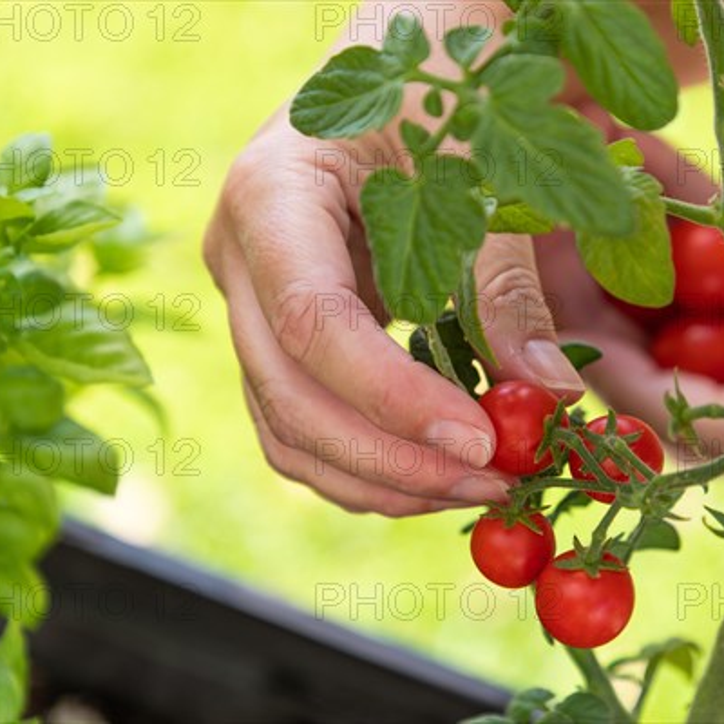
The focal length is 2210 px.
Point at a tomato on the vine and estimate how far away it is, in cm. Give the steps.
Location: (585, 601)
Edge pixels: (534, 605), (634, 596)
Size in the image = √((634 − 534)² + (605 − 596)²) = 100 px
True size ≈ 2.7 cm
Depth = focal length × true size / size in the image = 2210 × 2.7 / 100 = 59.7 cm
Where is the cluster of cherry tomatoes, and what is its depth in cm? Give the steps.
Location: (531, 533)
Edge pixels: (536, 386), (578, 647)
Size in the image = √((578 − 536)² + (647 − 386)²) = 264 px
True size ≈ 7.2 cm
Depth = focal length × true size / size in the image = 2210 × 7.2 / 264 = 60.3 cm
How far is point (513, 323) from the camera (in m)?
0.66
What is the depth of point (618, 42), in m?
0.50
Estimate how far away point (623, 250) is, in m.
0.58
